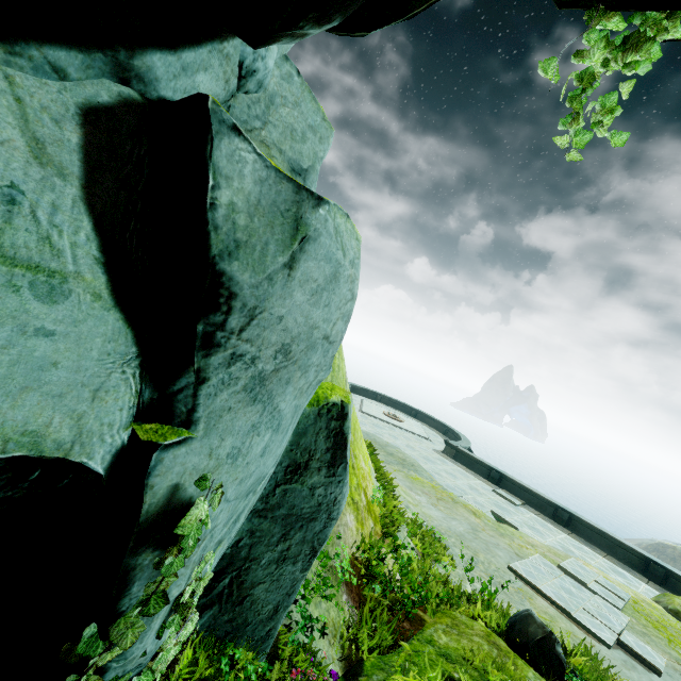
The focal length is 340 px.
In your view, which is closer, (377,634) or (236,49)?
(236,49)

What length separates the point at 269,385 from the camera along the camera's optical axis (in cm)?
255

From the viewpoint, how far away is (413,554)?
7492mm

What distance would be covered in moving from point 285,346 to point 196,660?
309 centimetres

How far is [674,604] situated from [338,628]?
43.8ft

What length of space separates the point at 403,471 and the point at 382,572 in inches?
376

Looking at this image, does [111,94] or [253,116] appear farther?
[253,116]

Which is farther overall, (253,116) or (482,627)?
(482,627)

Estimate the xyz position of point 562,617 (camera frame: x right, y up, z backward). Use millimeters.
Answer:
(5335, -6665, -8188)

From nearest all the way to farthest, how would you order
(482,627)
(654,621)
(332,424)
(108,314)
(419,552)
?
(108,314)
(332,424)
(482,627)
(419,552)
(654,621)

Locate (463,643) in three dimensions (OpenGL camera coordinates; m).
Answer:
(1.61, -3.97, -4.46)

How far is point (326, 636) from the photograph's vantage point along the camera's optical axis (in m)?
4.40

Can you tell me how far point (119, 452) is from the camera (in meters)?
1.85

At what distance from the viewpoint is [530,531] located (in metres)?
14.9

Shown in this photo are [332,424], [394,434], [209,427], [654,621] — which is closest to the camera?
[209,427]

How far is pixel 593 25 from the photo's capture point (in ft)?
7.32

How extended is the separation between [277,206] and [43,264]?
1281 mm

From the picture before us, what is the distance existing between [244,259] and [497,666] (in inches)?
202

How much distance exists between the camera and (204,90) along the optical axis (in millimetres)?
2217

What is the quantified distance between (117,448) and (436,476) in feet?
57.1

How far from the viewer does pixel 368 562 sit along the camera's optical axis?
552 cm

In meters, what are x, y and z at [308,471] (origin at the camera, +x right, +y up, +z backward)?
(-0.35, -1.40, -3.62)

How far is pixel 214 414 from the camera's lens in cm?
217
